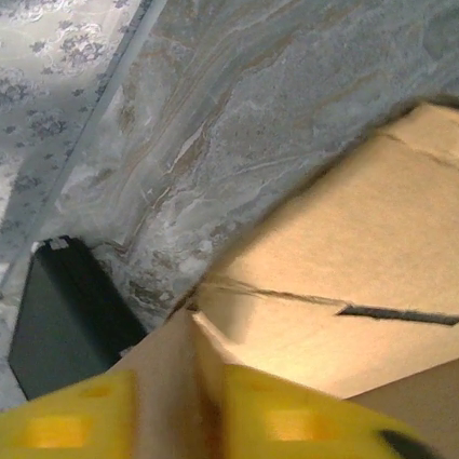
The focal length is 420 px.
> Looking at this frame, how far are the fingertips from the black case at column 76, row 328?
16.1 inches
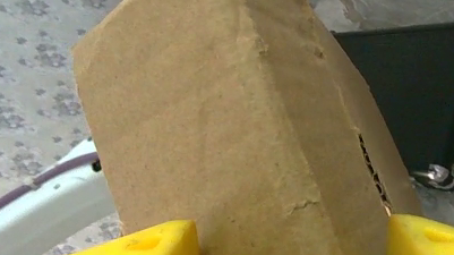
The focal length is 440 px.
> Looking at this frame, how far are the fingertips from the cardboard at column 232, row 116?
1.1 inches
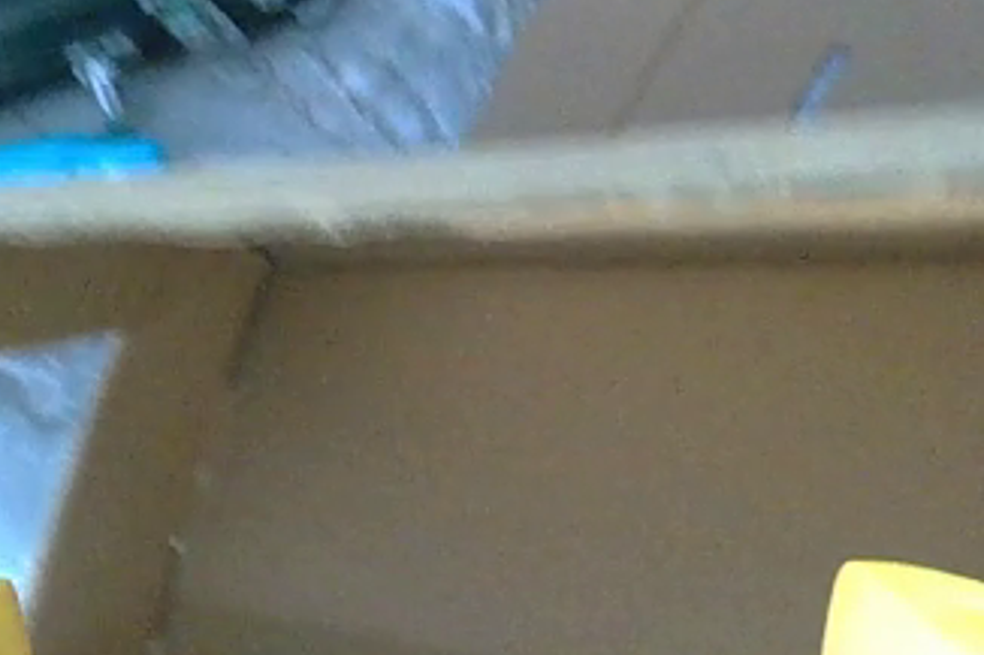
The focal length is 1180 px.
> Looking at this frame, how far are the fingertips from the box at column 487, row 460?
11.0 inches
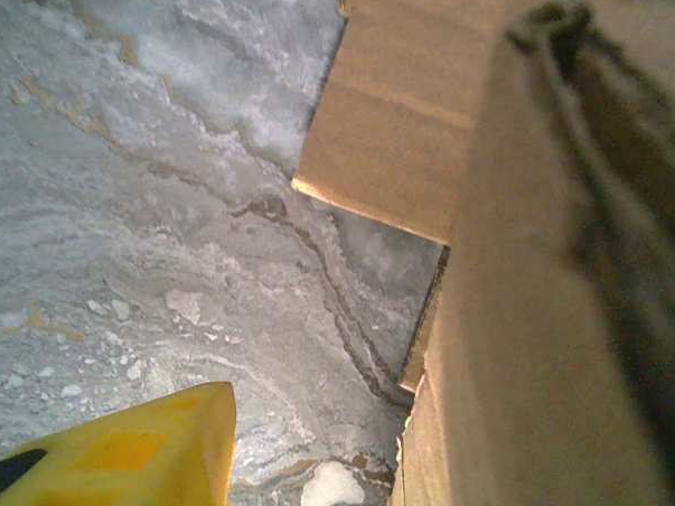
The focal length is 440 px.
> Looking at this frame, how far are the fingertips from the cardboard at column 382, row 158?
2.7 inches
